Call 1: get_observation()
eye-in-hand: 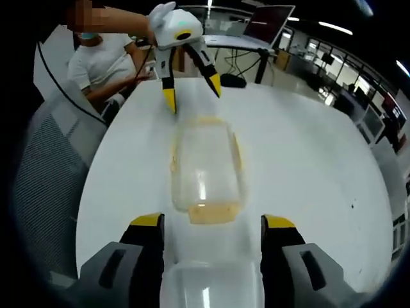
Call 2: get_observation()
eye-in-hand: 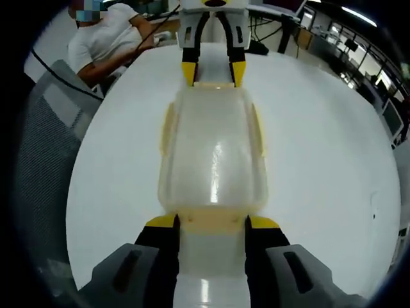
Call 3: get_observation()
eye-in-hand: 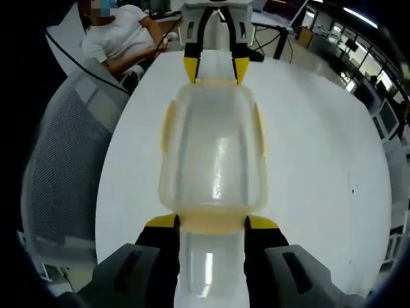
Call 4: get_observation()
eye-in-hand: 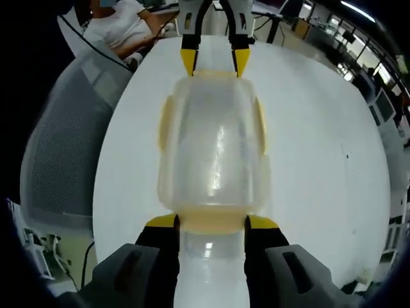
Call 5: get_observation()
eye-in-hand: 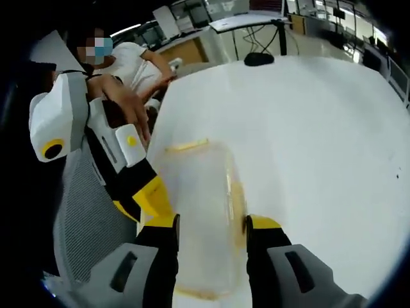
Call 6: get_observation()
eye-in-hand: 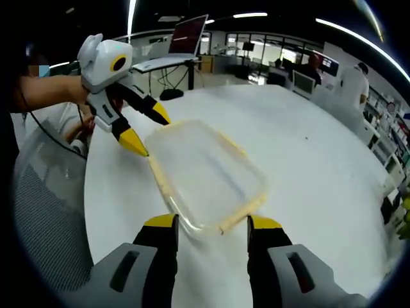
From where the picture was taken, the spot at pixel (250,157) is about 27.3 cm away.
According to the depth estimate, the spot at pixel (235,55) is 409.1 cm from the camera.
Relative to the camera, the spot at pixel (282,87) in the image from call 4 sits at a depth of 27.4 cm.
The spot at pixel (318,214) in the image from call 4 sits 17.7 cm from the camera.
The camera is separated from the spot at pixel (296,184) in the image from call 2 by 13.4 cm.
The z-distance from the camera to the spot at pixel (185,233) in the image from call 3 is 17.5 cm.
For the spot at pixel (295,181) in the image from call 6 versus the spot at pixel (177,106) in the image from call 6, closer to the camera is the spot at pixel (295,181) in the image from call 6.
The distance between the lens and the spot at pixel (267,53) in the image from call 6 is 369.5 cm.
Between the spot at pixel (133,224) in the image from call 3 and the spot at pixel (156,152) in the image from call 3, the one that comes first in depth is the spot at pixel (133,224) in the image from call 3.
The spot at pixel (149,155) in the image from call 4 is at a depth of 21.1 cm.
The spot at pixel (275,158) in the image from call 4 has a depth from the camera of 21.2 cm.
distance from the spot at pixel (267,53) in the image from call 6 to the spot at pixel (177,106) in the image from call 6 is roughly 538.5 cm
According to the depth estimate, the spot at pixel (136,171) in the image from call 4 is 20.2 cm from the camera.
